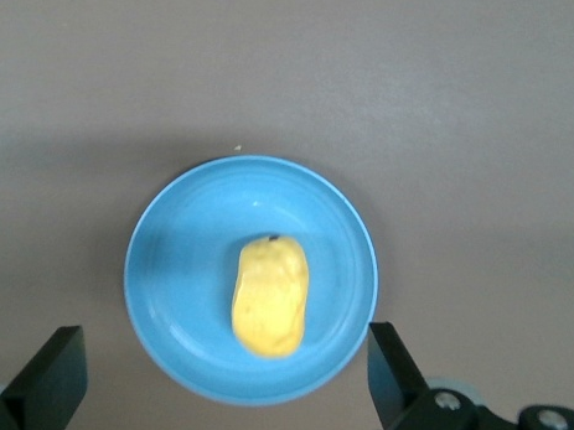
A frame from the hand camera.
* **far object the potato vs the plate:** the plate
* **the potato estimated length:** 8.8 cm
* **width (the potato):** 5.2 cm
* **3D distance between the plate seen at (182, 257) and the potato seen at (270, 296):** 9.0 cm
